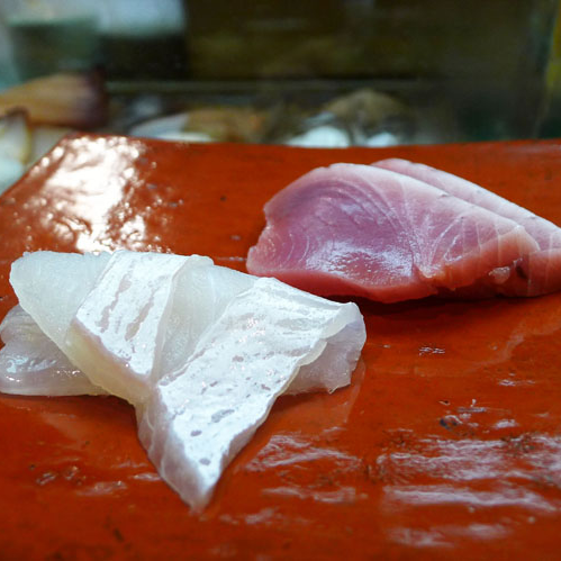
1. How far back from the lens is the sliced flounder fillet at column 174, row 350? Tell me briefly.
175 mm or so.
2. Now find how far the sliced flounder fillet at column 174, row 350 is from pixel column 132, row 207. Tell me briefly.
Straight line: 82 mm.
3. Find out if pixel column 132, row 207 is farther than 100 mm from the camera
Yes
